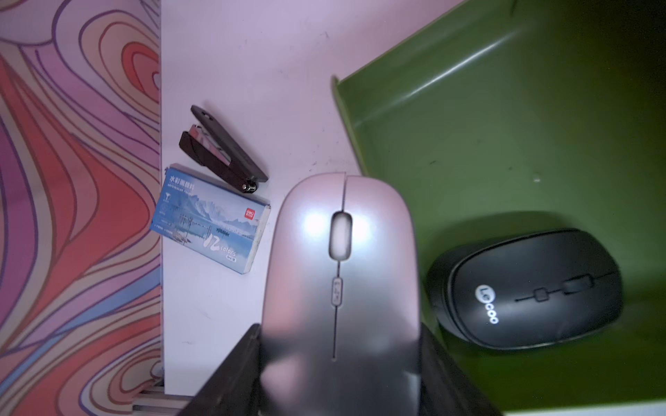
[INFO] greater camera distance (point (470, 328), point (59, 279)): Point (59, 279)
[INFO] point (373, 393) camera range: 7.2cm
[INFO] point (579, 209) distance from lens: 14.1cm
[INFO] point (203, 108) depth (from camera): 39.1cm
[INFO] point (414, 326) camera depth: 7.7cm
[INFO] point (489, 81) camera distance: 16.1cm
